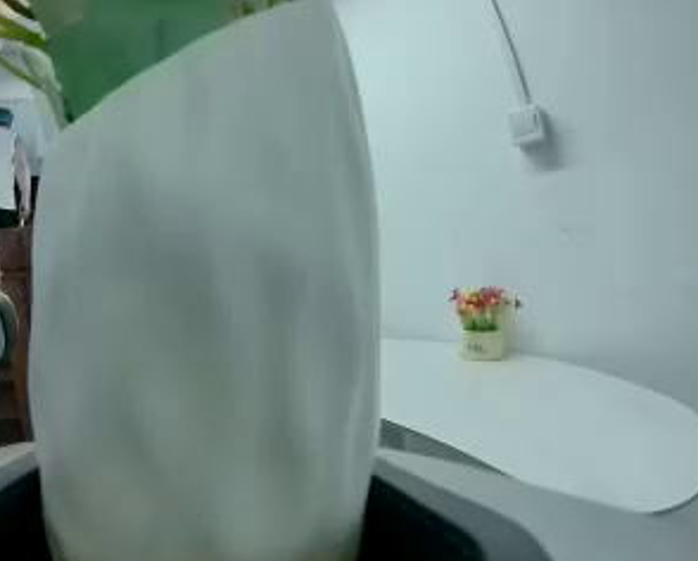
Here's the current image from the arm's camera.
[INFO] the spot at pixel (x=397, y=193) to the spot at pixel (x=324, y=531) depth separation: 50 inches.
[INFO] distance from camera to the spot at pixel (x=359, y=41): 53 inches.
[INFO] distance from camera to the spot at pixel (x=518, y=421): 26 inches.
